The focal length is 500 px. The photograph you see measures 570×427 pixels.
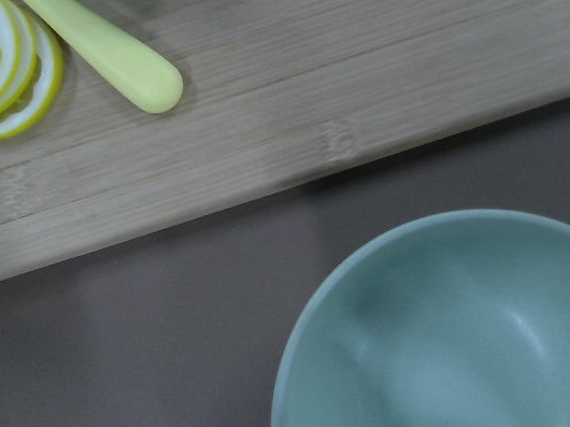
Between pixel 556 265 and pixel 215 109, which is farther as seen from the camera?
pixel 215 109

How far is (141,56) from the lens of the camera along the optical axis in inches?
7.85

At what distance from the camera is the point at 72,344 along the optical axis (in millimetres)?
212

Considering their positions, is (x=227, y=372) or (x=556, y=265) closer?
(x=556, y=265)

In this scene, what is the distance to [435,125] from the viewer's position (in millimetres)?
204

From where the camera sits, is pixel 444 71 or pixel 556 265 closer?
pixel 556 265

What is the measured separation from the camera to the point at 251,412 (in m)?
0.209

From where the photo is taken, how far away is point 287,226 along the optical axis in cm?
21.6

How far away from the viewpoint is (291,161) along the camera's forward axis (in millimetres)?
203

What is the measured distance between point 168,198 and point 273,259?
0.169 ft

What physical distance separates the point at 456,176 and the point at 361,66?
0.062 meters

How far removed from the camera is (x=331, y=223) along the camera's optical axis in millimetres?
216

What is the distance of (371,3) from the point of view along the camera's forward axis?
21.0 centimetres

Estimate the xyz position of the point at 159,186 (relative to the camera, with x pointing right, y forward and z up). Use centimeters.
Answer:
(-5.1, 20.2, 1.1)

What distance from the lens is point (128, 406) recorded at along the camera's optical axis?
21.0 centimetres

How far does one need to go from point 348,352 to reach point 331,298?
0.023 m

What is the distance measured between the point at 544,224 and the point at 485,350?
0.055 meters

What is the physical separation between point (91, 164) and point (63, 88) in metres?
0.035

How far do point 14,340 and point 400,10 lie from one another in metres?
0.216

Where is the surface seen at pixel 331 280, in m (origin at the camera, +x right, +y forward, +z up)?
(0.018, 0.193, -0.025)

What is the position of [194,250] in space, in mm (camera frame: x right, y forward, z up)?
(-39, 216, -16)
